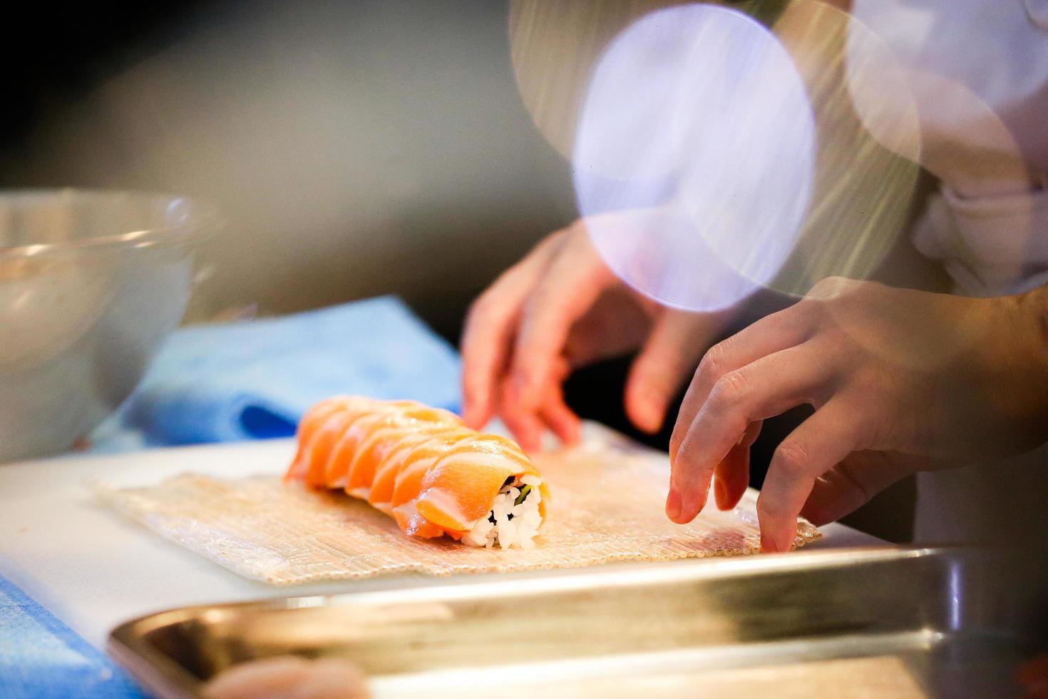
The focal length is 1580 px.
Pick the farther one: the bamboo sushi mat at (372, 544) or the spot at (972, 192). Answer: the spot at (972, 192)
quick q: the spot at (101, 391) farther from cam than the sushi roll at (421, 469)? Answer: yes
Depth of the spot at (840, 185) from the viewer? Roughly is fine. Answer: 80 centimetres
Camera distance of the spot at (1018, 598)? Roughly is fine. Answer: 55 centimetres
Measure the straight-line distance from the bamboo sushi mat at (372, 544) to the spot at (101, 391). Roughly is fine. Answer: 19 centimetres
